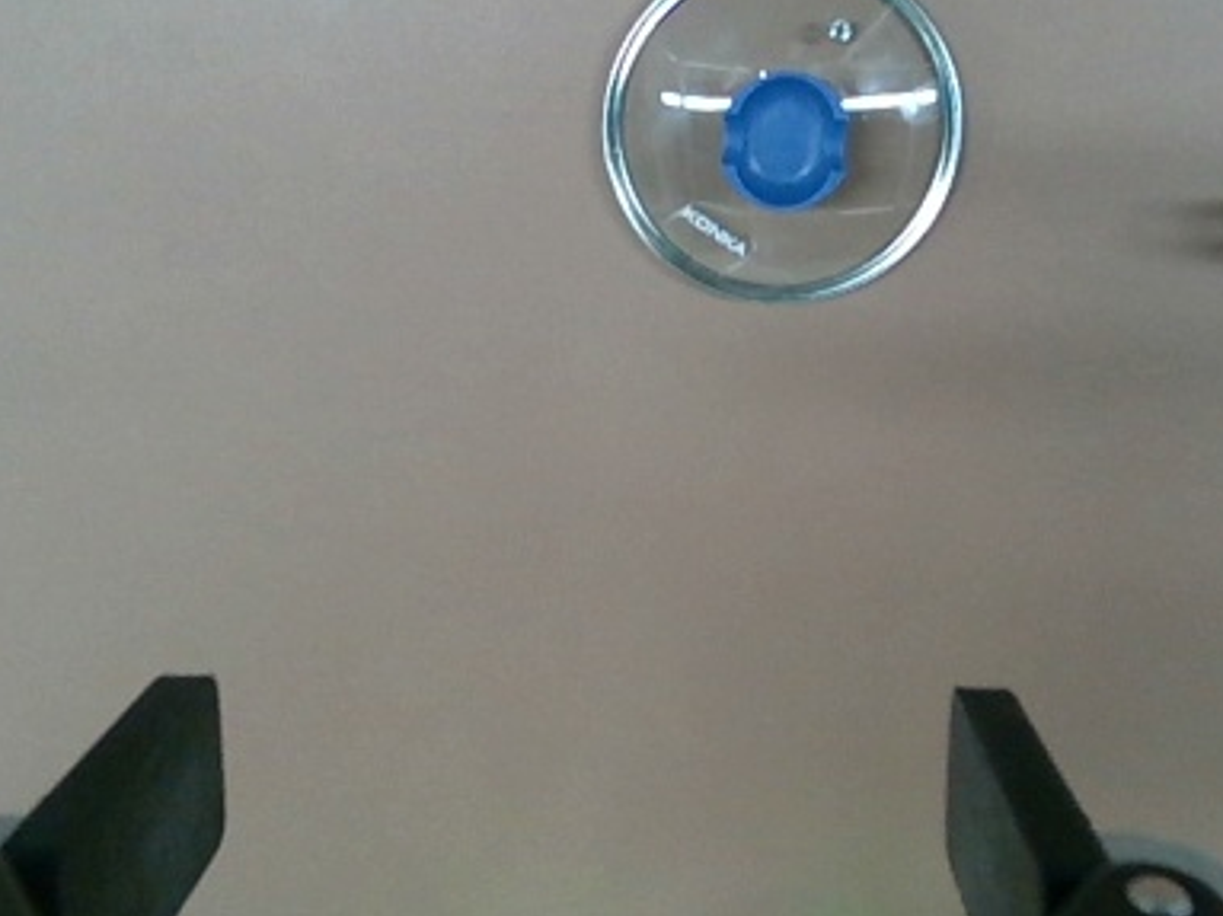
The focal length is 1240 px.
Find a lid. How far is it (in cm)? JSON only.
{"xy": [787, 116], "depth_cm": 54.8}
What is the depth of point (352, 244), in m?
0.622
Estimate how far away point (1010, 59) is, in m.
0.591
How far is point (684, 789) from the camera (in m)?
0.684
